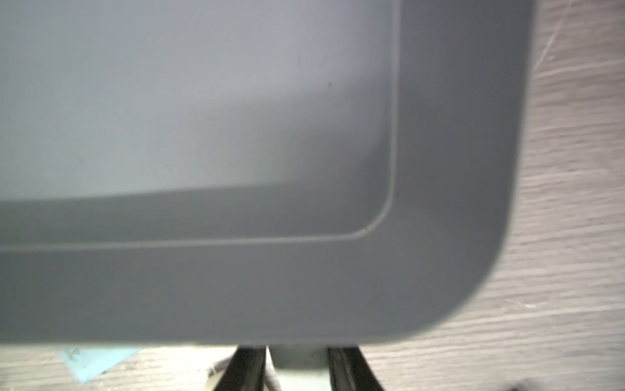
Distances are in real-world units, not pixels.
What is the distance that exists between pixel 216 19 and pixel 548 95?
0.382 ft

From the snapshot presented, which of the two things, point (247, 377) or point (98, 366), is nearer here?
point (247, 377)

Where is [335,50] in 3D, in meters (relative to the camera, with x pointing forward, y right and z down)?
(0.073, 0.011, -0.046)

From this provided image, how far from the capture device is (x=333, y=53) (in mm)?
74

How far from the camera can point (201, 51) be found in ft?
0.246

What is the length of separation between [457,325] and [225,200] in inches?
4.24

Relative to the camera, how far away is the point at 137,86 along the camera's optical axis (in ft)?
0.255

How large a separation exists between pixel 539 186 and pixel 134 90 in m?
0.152

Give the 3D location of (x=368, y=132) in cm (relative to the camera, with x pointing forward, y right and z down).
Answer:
(7.8, 2.3, -2.1)

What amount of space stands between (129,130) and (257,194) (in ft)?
0.170

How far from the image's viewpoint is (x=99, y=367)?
0.094 meters

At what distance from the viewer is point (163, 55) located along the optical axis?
0.076 m

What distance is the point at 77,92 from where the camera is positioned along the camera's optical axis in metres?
0.079

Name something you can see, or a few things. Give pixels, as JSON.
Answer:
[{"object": "pale eraser", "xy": [297, 358]}]

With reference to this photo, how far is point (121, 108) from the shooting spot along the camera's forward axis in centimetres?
7.9

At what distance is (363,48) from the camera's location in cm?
7.3
